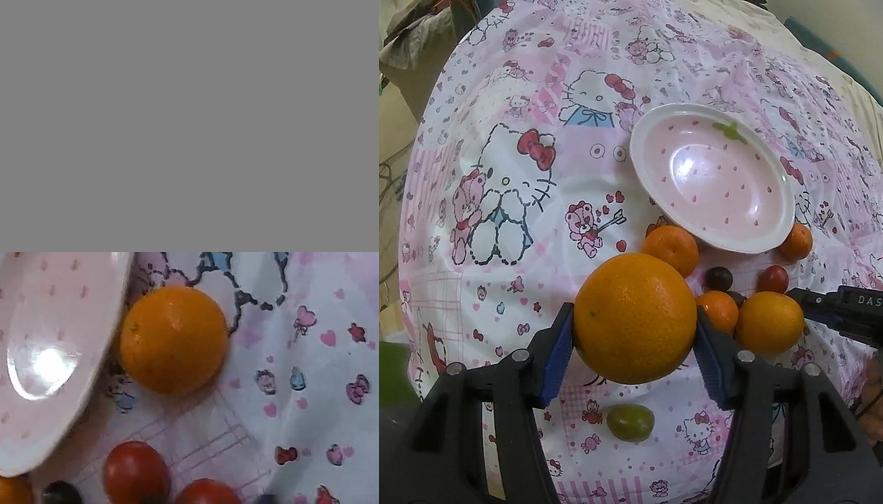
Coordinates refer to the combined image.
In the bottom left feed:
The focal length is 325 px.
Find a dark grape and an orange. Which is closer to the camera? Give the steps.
Dark grape: pixel (63, 498), depth ~ 16.3 cm
Orange: pixel (175, 340), depth ~ 10.9 cm
Compare the depths: 10.9 < 16.3
Answer: orange
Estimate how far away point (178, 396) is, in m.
0.137
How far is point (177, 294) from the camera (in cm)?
11.1
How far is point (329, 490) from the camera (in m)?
0.103
